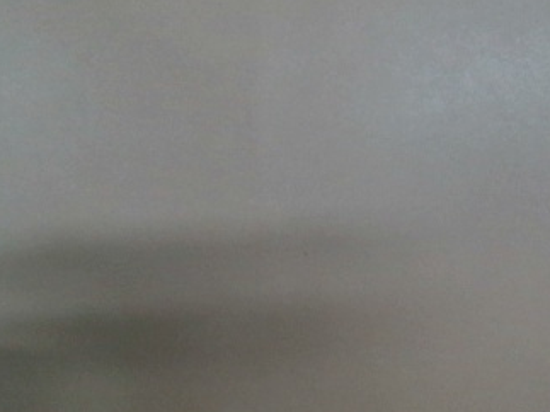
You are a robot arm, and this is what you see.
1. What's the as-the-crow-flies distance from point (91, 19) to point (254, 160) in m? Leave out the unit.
0.207
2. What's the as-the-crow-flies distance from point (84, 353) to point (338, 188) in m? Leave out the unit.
0.306
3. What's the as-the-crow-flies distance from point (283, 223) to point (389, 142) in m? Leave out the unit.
0.129
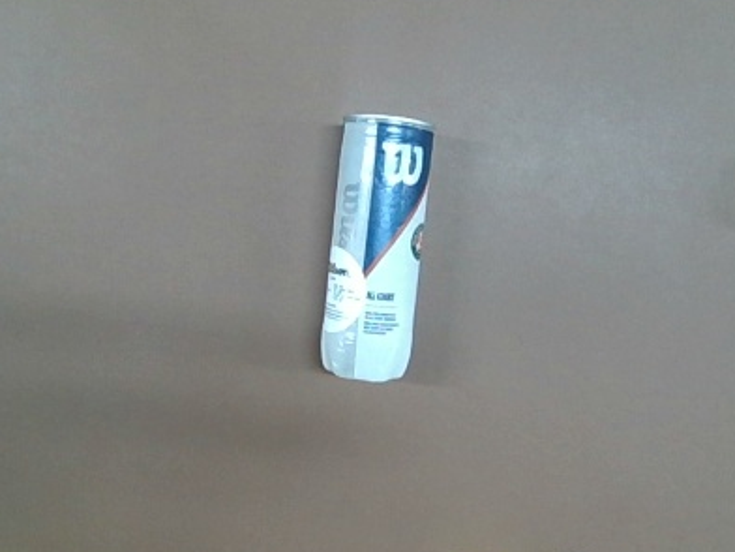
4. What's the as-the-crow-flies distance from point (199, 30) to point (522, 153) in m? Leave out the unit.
0.296
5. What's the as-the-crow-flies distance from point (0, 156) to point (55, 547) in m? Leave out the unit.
0.363
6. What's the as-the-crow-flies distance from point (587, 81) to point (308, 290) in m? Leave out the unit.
0.300
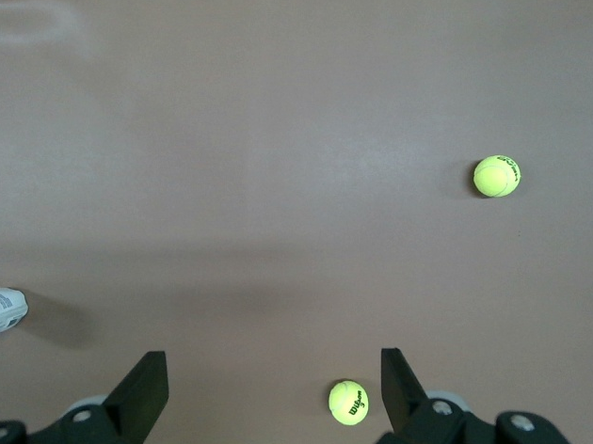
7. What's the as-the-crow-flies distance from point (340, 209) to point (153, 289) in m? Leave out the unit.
0.364
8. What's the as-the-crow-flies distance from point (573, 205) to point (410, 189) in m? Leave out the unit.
0.278
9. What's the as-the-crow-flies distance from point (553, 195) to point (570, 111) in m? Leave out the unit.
0.141
